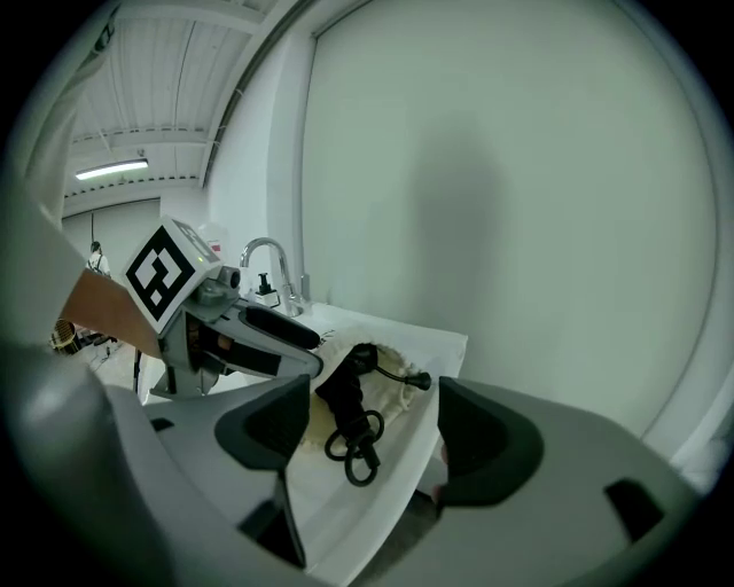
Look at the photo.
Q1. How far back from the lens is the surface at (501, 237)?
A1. 33.8 centimetres

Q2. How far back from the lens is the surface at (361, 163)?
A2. 51.6 centimetres

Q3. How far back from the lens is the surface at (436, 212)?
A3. 41.8 centimetres

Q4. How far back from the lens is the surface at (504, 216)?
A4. 32.3 centimetres

